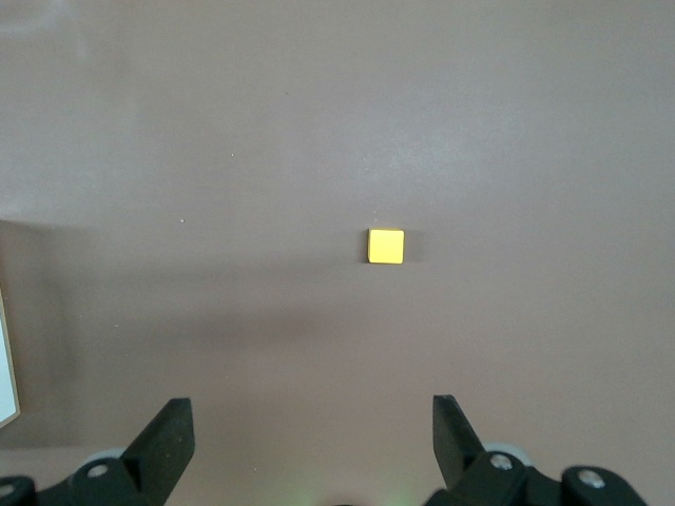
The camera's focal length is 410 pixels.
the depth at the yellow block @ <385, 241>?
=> 63.3 centimeters
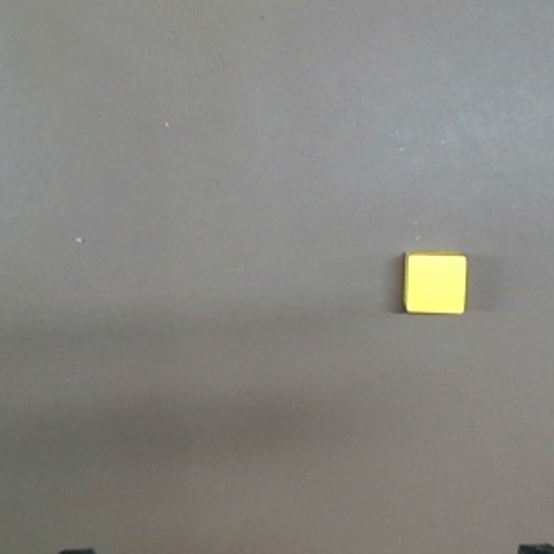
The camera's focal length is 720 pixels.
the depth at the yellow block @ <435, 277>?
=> 63.2 centimeters
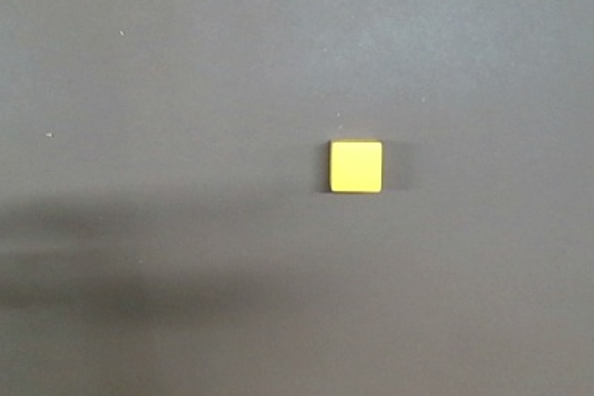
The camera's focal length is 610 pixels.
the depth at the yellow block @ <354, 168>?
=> 62.4 centimeters
